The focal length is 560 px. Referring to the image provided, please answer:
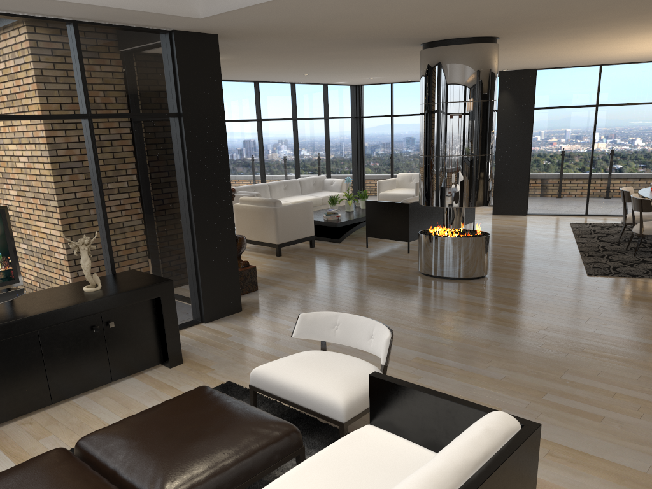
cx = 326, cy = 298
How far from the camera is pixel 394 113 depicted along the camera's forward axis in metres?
12.8

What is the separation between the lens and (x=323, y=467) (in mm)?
2356

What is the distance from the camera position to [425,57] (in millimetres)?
6434

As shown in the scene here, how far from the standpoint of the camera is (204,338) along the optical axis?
533cm

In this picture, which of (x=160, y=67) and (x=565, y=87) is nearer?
(x=160, y=67)

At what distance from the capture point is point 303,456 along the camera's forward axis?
9.50ft

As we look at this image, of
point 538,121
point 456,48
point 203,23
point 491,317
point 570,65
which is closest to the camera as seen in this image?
point 203,23

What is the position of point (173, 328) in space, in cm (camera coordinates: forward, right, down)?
(463, -126, 25)

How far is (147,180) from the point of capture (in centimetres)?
509

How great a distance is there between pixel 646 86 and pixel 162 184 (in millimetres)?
9087

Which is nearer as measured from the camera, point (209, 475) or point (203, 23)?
point (209, 475)

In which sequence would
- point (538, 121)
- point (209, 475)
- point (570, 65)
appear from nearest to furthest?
point (209, 475)
point (570, 65)
point (538, 121)

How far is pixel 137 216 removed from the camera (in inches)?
200

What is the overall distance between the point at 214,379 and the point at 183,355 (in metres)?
0.65

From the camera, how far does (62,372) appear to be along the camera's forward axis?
4.08 meters

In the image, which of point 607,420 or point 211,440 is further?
point 607,420

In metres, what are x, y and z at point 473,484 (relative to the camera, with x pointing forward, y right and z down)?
(1.83, 0.48, 0.61)

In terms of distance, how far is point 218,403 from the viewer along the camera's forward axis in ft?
9.91

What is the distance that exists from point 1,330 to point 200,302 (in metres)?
2.21

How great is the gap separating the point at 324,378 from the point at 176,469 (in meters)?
1.11

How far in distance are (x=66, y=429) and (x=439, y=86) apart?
516cm

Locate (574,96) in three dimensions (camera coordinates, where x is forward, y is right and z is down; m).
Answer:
(10.44, 4.61, -3.75)

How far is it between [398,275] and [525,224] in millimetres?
4257
